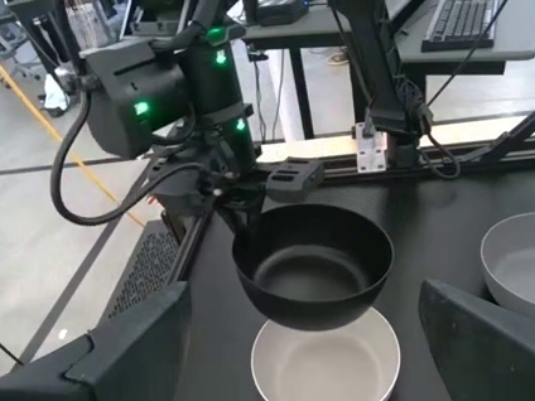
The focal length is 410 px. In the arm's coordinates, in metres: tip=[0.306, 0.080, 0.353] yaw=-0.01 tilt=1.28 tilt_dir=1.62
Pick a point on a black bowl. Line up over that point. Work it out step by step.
Black bowl: pixel (313, 266)
Spot straight below the gripper: below the image
Gap right in the image ≈ -0.013 m
Gap up in the image ≈ 0.268 m
Image right, in the arm's axes = (cos(yaw), sin(yaw)) = (cos(-0.01), sin(-0.01)) = (1.000, -0.010)
Image up, in the arm's axes = (-sin(yaw), cos(yaw)) = (0.010, 1.000)
Move = gap right × image right + gap up × image up = -0.013 × (1.000, -0.010) + 0.268 × (0.010, 1.000) = (-0.010, 0.268) m
New position = tip + move = (0.306, 0.080) + (-0.010, 0.268) = (0.296, 0.348) m
Distance to move = √((-0.010)² + 0.268²) = 0.268 m
Lined up before moving (within 0.02 m)? 0.268 ≥ 0.02, so no
